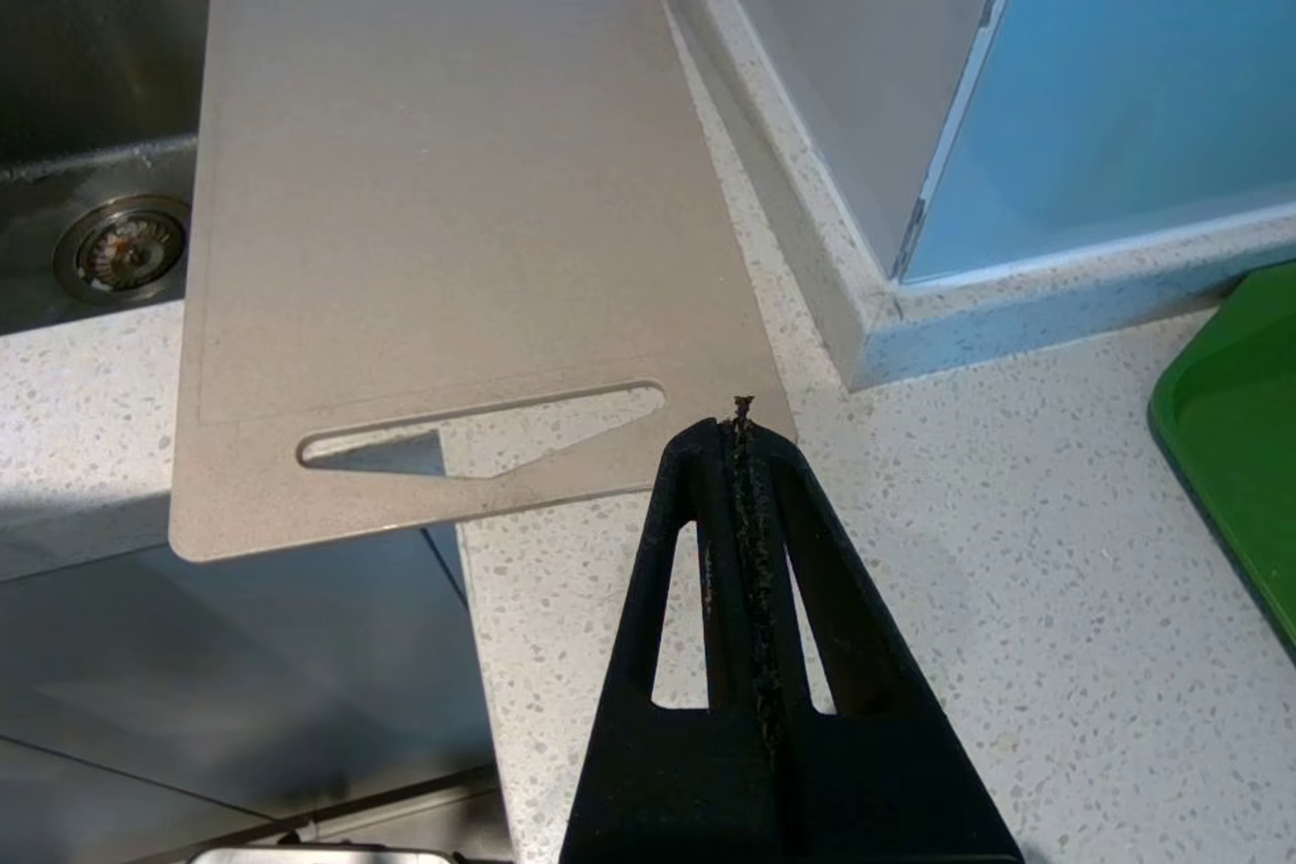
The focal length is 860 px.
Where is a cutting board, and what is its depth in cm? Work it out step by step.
Pixel: (465, 249)
Endpoints: (188, 280), (749, 280)
Size in the image = 749 - 188 = 561 px
Actual size ≈ 25.5 cm
Depth = focal length · actual size / size in the image = 860 · 25.5 / 561 = 39.1 cm
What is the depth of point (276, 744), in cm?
67.5
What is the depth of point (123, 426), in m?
0.36
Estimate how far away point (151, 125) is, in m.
0.73
